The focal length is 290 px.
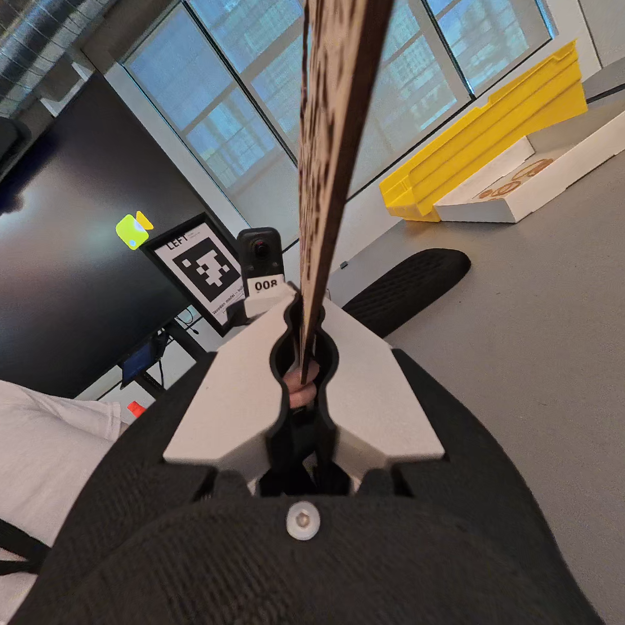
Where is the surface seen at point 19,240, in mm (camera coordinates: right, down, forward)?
(-1475, -363, 1443)

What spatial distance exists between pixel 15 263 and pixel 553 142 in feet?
7.065

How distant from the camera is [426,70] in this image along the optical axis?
8.511 ft

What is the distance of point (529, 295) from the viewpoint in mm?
226

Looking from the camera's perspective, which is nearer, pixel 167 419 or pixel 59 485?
pixel 167 419

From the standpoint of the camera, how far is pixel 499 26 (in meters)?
2.502

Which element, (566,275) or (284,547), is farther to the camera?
(566,275)

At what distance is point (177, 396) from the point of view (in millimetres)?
78

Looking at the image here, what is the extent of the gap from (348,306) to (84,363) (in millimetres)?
1877

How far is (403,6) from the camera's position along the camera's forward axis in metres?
2.463

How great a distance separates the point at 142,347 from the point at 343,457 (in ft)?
6.138

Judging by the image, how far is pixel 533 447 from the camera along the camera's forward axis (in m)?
0.140

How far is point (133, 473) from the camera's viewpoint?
0.060m

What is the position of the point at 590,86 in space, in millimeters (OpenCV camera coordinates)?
(534, -434, 576)

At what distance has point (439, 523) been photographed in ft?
0.162

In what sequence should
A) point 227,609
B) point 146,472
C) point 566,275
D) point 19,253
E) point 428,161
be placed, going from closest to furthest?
point 227,609 → point 146,472 → point 566,275 → point 428,161 → point 19,253

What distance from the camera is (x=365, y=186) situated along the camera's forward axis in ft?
9.301

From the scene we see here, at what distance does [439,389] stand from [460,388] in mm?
136

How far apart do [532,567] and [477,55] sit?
11.956ft

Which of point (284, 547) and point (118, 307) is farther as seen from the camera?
point (118, 307)

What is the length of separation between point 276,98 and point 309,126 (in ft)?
10.375

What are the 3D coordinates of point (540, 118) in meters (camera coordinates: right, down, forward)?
(0.350, -0.299, 0.459)

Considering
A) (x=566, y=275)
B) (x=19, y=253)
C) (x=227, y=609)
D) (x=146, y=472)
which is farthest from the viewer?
(x=19, y=253)
